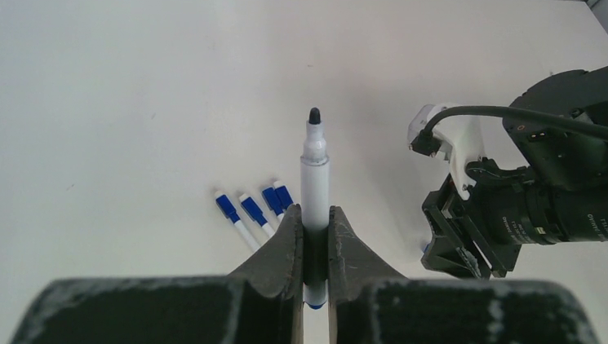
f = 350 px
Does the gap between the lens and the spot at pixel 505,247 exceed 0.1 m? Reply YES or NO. YES.
